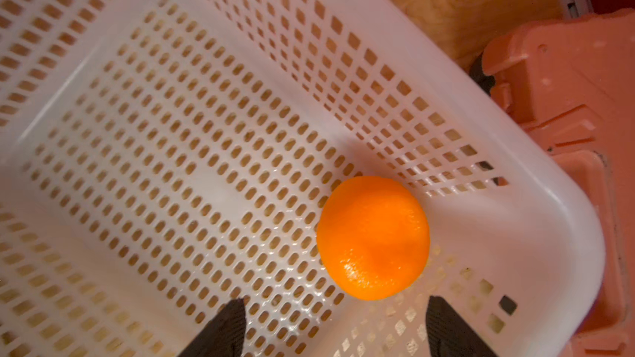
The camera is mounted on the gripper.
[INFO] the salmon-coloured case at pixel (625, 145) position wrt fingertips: right by 188 mm, up by 27 mm, forward by 92 mm
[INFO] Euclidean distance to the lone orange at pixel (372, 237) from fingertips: 67 mm
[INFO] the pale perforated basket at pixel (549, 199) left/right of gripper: right
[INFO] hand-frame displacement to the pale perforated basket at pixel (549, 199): right by 94 mm, up by 27 mm, forward by 32 mm
